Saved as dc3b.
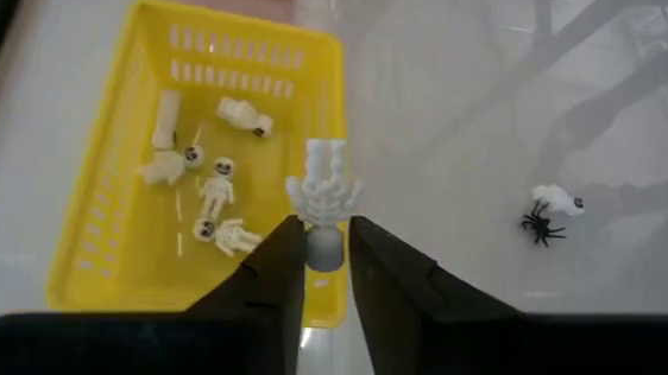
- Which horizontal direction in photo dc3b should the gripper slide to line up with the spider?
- right
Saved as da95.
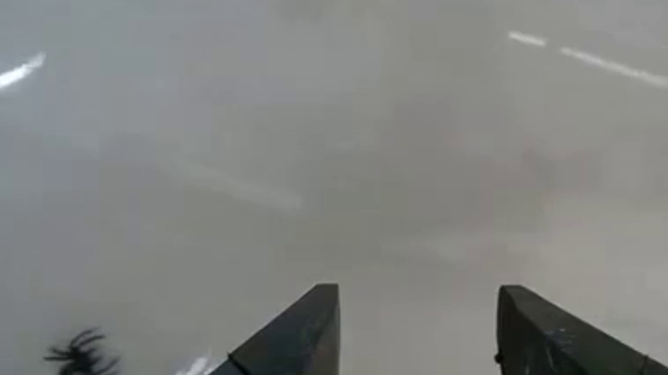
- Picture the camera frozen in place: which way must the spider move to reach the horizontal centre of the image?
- right
